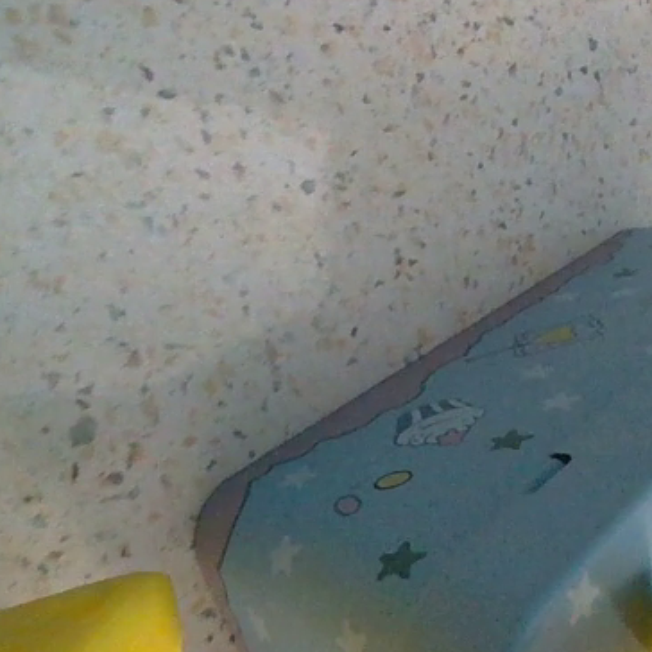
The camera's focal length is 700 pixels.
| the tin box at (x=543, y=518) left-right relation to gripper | Right. |
